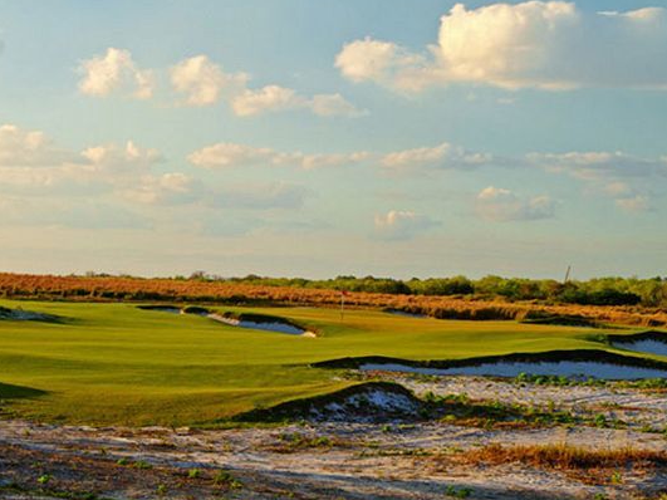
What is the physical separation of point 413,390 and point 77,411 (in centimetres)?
1346

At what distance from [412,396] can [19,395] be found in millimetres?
12733

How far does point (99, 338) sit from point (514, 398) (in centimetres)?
2222

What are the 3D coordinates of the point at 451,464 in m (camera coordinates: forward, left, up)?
(22.62, -2.86, -5.20)

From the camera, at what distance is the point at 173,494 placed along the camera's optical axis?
55.3 feet

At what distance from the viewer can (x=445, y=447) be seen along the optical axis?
25298 millimetres

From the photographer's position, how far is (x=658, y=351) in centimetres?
5898

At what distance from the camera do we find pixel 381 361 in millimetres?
41081

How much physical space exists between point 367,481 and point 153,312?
182 ft

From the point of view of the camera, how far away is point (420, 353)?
147ft

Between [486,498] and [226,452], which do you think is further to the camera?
[226,452]

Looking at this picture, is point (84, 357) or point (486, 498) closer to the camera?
point (486, 498)

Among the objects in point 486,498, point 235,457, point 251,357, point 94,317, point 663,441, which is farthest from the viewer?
point 94,317

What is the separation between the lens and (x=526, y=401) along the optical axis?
111ft

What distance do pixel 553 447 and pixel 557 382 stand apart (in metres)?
16.4

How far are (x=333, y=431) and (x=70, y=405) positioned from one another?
25.3 feet

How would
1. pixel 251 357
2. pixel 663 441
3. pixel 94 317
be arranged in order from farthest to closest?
pixel 94 317 → pixel 251 357 → pixel 663 441

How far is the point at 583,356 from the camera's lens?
146 feet

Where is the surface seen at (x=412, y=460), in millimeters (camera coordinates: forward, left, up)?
(23339, -1977, -5265)

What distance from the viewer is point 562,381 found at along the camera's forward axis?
39.6 metres

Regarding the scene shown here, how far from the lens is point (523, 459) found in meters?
22.9

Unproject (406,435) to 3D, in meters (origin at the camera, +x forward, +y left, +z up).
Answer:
(27.44, -2.14, -5.45)

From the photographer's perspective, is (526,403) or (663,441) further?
(526,403)
